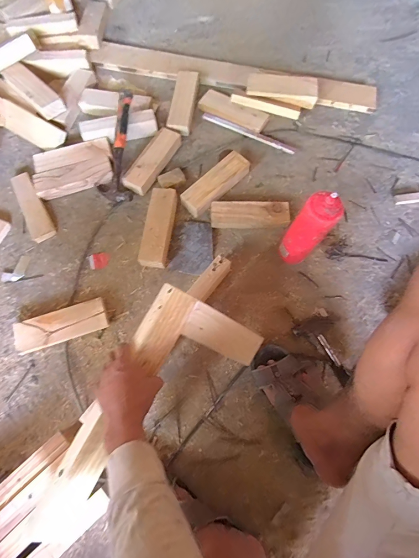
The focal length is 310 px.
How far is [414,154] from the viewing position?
86.7 cm

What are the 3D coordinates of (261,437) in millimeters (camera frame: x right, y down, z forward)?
(108, 326, 642)

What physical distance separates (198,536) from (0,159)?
3.210ft

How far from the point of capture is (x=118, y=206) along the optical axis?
0.800 meters

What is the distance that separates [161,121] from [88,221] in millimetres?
364

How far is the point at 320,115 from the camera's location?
0.906 metres

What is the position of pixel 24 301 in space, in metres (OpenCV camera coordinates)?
(-0.429, 0.052, 0.723)

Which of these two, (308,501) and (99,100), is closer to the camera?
(308,501)

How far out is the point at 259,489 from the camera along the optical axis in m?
0.613

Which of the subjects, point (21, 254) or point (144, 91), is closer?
point (21, 254)

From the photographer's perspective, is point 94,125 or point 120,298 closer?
point 120,298

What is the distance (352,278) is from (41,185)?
2.659ft

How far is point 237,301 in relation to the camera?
725 mm

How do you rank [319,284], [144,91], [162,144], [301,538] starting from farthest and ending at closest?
[144,91] > [162,144] > [319,284] > [301,538]

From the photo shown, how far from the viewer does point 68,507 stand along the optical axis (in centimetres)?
52.3

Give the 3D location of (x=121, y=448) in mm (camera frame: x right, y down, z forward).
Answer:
(-108, 208, 383)

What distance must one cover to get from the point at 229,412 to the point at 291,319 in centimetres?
24.6

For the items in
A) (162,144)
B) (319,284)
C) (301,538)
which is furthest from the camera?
(162,144)

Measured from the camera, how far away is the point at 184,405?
659 mm

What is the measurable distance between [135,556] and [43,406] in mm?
446

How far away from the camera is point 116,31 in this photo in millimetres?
1007

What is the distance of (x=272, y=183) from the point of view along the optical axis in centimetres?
83.3

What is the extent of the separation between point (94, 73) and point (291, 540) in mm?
1264
